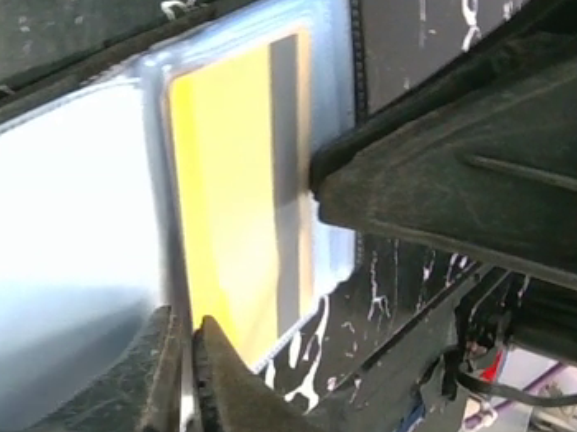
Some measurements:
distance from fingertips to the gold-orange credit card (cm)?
Something like 5.1cm.
